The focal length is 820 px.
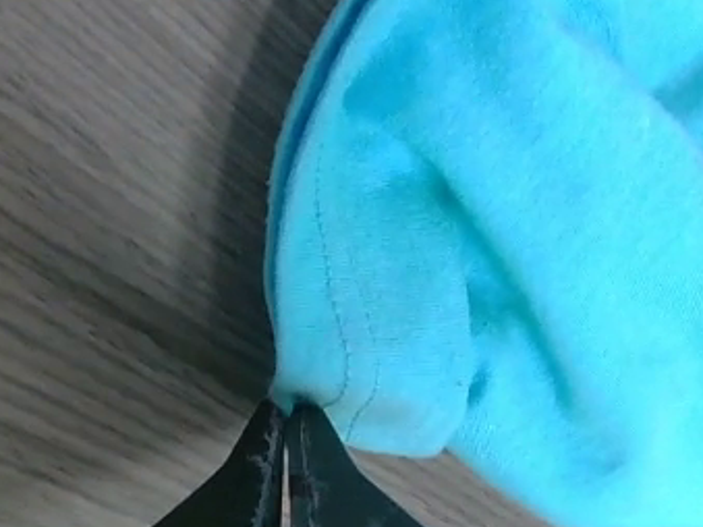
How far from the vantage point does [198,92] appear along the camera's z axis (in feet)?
0.42

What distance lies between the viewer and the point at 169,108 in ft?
0.42

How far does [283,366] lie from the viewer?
14.0cm

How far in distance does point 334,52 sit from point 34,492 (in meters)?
0.09

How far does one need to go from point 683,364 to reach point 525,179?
2.51 inches

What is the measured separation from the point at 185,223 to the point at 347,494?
0.06m

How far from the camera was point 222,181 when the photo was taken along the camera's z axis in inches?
5.31

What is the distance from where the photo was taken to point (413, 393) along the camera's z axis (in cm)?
14.8

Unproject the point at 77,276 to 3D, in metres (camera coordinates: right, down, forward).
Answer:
(-0.043, 0.002, 0.126)

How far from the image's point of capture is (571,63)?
14.7 centimetres

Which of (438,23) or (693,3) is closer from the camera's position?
(438,23)

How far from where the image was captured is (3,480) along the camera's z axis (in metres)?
0.13

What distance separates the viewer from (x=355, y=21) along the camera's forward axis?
5.36 inches

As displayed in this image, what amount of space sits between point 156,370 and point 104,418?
12 millimetres

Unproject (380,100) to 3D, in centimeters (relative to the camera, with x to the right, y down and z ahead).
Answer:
(0.5, -2.8, 14.3)

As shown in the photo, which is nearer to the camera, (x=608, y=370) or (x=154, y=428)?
(x=154, y=428)

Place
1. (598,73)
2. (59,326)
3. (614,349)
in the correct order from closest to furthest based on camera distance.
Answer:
(59,326) < (598,73) < (614,349)

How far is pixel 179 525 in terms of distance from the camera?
0.09 m

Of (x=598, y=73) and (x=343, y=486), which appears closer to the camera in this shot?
(x=343, y=486)

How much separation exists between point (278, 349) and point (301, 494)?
1.66 inches

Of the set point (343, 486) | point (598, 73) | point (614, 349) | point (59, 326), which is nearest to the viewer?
point (343, 486)

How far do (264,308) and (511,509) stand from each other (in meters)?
0.09

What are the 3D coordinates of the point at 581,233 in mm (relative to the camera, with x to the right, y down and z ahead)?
(44, -5, 158)
